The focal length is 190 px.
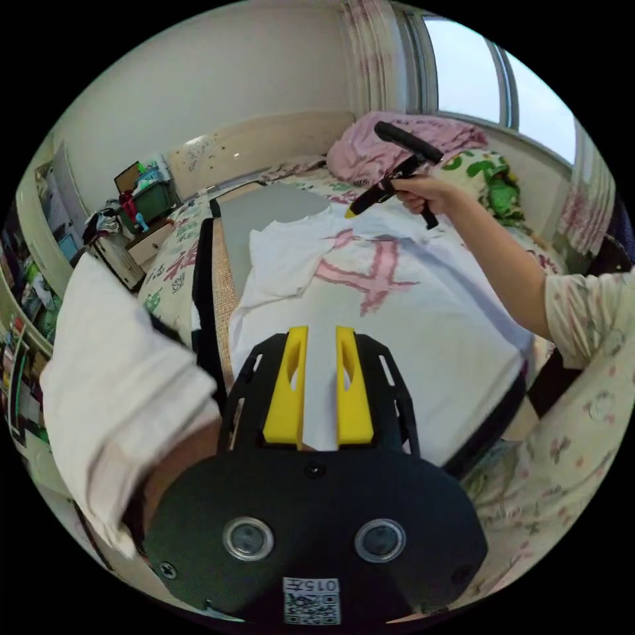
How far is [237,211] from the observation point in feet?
3.032

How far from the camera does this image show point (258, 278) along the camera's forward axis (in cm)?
45.5

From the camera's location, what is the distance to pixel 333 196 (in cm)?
87.5

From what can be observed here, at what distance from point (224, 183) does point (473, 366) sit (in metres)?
2.669

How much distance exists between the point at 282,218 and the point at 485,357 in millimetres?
848

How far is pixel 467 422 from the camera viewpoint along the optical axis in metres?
0.223

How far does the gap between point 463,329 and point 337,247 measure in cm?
39.1

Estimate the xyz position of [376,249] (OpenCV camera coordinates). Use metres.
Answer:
(0.159, -0.217, 0.494)

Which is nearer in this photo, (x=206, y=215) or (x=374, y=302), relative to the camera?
(x=374, y=302)

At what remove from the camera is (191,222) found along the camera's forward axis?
105.7 centimetres

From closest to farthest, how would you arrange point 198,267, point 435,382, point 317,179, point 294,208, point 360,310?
1. point 435,382
2. point 360,310
3. point 198,267
4. point 294,208
5. point 317,179

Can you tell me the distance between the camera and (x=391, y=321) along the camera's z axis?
0.353 metres

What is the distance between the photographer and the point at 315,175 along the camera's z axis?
1294 mm

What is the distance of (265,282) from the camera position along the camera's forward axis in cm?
44.1

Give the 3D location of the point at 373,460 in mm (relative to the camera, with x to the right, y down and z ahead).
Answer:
(17, 43, 48)

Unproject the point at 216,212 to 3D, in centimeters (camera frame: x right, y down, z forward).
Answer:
(-72.4, -78.0, 103.3)

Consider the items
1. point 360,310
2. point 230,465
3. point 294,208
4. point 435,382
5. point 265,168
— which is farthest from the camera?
point 265,168

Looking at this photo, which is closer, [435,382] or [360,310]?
[435,382]

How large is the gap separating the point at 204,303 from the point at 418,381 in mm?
544

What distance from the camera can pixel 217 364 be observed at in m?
0.350

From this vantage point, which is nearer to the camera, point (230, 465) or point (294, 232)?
point (230, 465)

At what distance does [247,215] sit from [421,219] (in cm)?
83.2

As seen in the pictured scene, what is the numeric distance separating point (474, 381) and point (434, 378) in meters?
0.085
